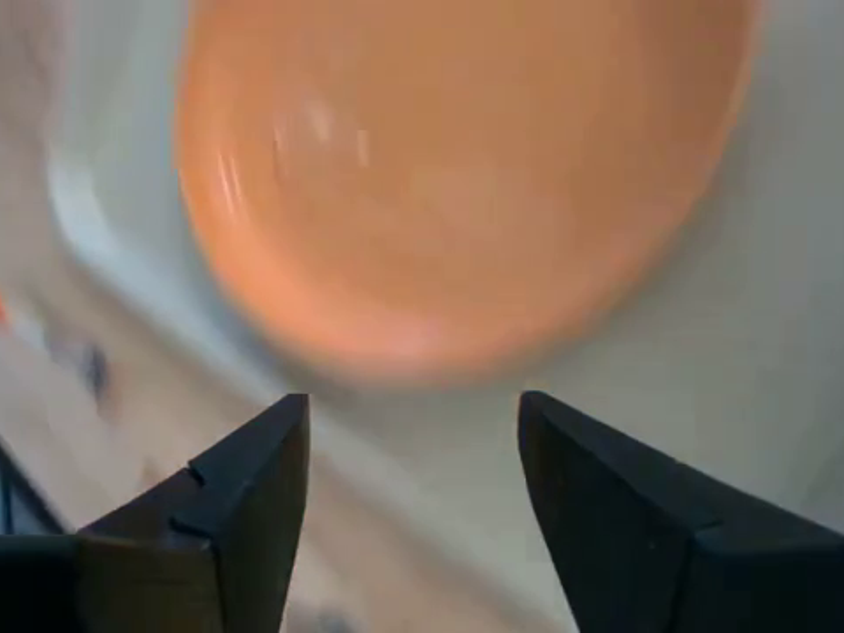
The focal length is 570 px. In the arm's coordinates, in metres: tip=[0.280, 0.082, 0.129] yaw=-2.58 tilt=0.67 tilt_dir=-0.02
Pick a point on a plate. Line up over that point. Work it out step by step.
Plate: at (463, 176)
Spot straight below the gripper: (585, 362)
Error right in the picture ≈ -0.049 m
Error up in the picture ≈ 0.077 m
Picture right, in the arm's axes = (cos(yaw), sin(yaw)) = (cos(-2.58), sin(-2.58)) = (-0.846, -0.533)
Picture up, in the arm's axes = (-sin(yaw), cos(yaw)) = (0.533, -0.846)
Move = error right × picture right + error up × picture up = -0.049 × (-0.846, -0.533) + 0.077 × (0.533, -0.846) = (0.082, -0.039) m
Goal = tip + move = (0.280, 0.082) + (0.082, -0.039) = (0.362, 0.043) m
Length of the move = √(0.082² + (-0.039)²) = 0.091 m
Lined up before moving (within 0.02 m)? 0.091 ≥ 0.02, so no
